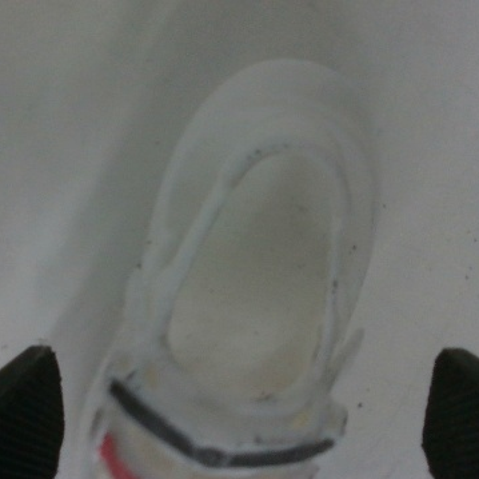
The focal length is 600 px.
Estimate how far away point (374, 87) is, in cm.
13.8
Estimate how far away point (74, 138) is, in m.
0.14
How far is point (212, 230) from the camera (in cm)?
14.4
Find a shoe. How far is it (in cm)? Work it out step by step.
Pixel: (236, 344)
Edge pixels: (142, 257), (355, 299)
Apparent span = √((355 − 142)² + (299 − 257)²) = 217 px
Physical span ≈ 5.2 cm
Depth = focal length × physical span / apparent span = 600 × 5.2 / 217 = 14.4 cm
